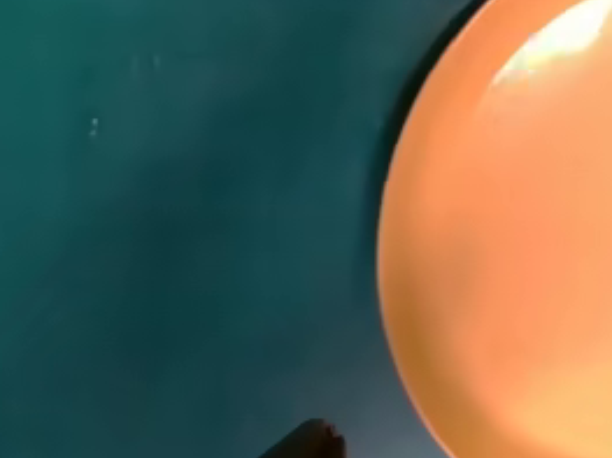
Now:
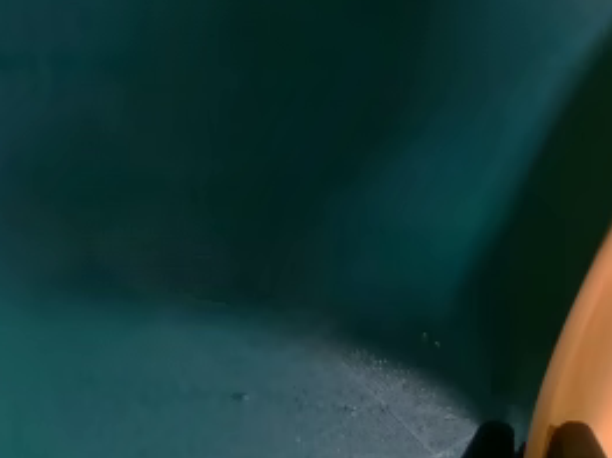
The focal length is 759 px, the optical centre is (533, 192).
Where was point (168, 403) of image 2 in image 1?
[265, 215]
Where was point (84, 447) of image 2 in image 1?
[226, 241]
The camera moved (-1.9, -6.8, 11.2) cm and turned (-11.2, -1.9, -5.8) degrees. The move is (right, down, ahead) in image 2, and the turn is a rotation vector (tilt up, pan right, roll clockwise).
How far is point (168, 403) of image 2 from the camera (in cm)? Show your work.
Same point in image 1: (265, 215)
Lens distortion: small
Corrected for the turn = (265, 215) rotated by (11.2, 1.9, 5.8) degrees = (295, 40)
Shift in y = 40 - 403 = -363 px
Pixels from centre = 40 - 192 = -152 px
Depth = (focal length * move down - pixels from centre * move ahead) / shift = (759 * (-6.8) - (-152) * 11.2) / (-363) = (-5161.2 - (-1702.4)) / (-363) = -3458.8 / (-363) = 9.5 cm
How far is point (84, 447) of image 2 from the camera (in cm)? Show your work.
Same point in image 1: (226, 241)
Lens distortion: small
Corrected for the turn = (226, 241) rotated by (11.2, 1.9, 5.8) degrees = (256, 62)
Shift in y = 62 - 447 = -385 px
Pixels from centre = 62 - 192 = -130 px
Depth = (focal length * move down - pixels from centre * move ahead) / shift = (759 * (-6.8) - (-130) * 11.2) / (-385) = (-5161.2 - (-1456)) / (-385) = -3705.2 / (-385) = 9.6 cm
